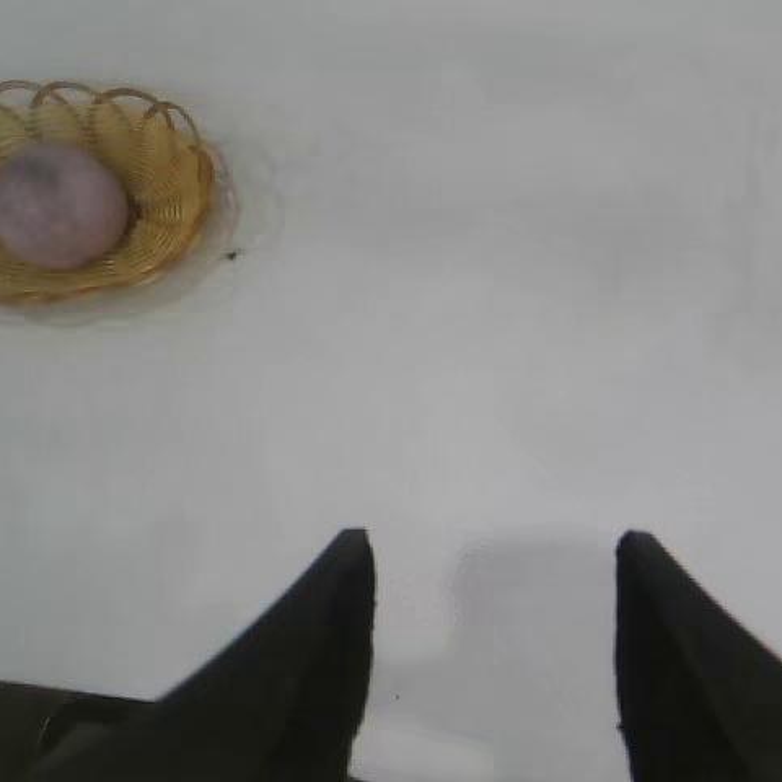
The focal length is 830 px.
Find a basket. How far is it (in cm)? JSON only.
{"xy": [168, 181], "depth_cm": 45.6}
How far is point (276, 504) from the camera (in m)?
0.43
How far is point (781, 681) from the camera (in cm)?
8.2
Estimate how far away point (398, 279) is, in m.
0.45
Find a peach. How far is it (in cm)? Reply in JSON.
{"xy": [57, 202], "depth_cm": 41.4}
